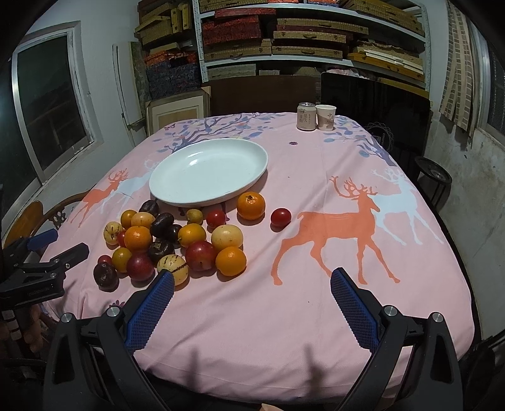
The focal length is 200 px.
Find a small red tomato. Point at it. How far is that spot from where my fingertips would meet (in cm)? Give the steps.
Where the fingertips would meet: pixel (255, 269), depth ≈ 12.9 cm
Small red tomato: pixel (281, 216), depth ≈ 28.0 cm
Ahead = object depth − fingertip depth = 28.0 − 12.9 = 15.1 cm
Right of the fingertips ≈ 3.9 cm
Down from the fingertips ≈ -3.6 cm
Straight-line distance = √(ahead² + right² + down²) = √(15.1² + 3.9² + (-3.6)²) = 16.0 cm
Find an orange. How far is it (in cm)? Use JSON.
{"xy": [230, 260], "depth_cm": 22.3}
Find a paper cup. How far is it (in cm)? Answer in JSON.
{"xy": [325, 112], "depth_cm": 54.4}
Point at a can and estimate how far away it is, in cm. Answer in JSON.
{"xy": [305, 119], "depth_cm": 56.7}
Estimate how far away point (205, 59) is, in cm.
115.2
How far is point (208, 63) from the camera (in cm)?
117.8
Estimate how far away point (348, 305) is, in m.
0.083
